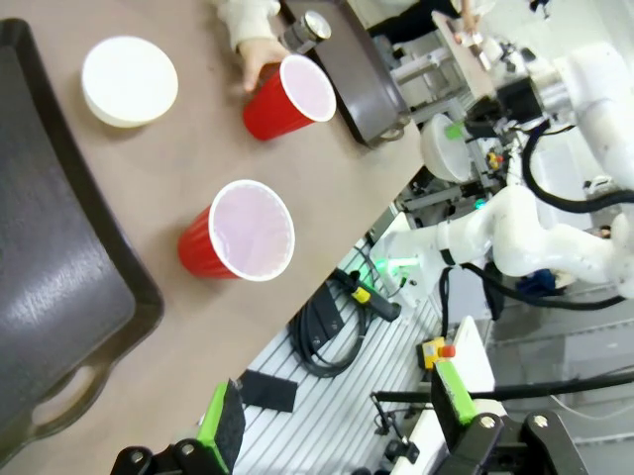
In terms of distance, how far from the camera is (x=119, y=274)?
32.1 cm

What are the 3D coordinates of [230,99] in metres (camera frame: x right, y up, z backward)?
(-0.123, 0.204, -0.474)

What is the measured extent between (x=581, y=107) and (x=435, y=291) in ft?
2.520

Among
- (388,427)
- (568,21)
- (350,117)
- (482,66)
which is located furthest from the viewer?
(568,21)

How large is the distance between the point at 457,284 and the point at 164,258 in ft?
7.037

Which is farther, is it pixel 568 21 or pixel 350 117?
pixel 568 21

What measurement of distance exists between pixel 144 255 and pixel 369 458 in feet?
2.293

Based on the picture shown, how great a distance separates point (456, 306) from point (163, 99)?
2228 mm

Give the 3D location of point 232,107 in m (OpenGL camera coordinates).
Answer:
(-0.119, 0.191, -0.472)

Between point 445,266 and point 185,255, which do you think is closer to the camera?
point 185,255

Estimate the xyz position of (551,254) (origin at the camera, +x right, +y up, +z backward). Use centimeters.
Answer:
(46.5, -2.3, -61.0)

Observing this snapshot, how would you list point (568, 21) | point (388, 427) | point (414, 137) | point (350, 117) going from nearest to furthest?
point (350, 117) → point (388, 427) → point (414, 137) → point (568, 21)

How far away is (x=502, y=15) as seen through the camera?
9.305 feet

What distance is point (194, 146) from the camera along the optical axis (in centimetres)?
41.7

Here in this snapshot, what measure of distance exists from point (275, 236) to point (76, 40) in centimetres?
34.5

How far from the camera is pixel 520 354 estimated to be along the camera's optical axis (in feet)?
10.559

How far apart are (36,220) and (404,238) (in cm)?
83.3

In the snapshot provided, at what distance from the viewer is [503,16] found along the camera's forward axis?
9.302 ft

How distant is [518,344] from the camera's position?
3.277m

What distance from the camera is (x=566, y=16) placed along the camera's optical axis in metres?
2.428

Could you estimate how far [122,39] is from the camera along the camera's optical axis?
0.308 m

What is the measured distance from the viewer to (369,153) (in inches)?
27.88

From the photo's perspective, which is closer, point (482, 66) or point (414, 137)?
point (414, 137)
